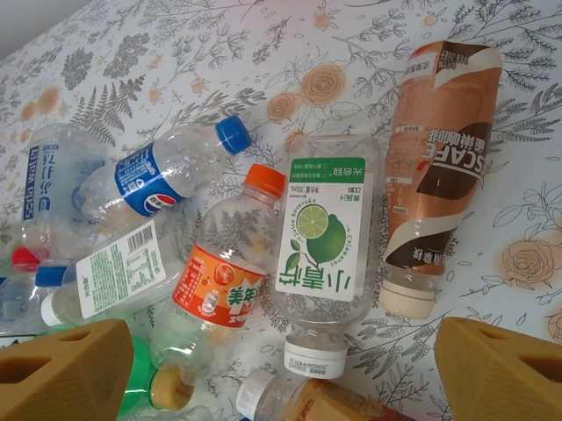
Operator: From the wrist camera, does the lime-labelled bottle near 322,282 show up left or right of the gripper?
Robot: Right.
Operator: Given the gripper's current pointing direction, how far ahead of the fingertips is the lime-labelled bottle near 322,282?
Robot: Approx. 10.5cm.
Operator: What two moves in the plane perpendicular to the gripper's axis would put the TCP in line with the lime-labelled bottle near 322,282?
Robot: Right: 2.5cm and down: 6.5cm.
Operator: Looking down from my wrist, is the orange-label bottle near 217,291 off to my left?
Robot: Yes.
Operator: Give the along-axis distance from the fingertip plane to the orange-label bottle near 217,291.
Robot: Approx. 11.3cm.
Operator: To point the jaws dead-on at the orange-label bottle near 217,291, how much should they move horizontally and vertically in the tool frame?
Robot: Left: 4.3cm and down: 7.8cm.
